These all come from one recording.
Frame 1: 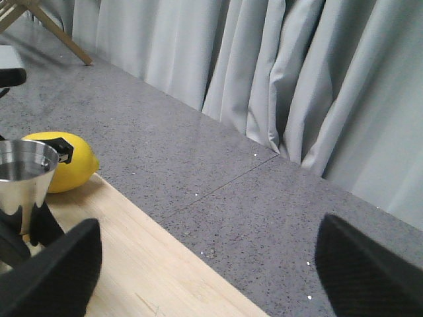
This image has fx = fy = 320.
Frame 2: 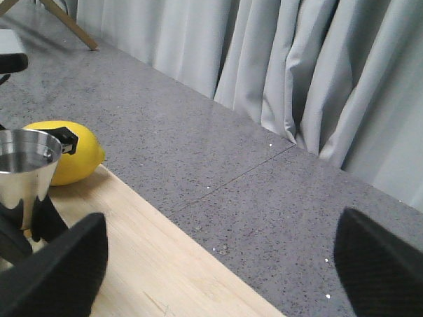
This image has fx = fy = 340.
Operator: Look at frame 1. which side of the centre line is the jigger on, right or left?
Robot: left
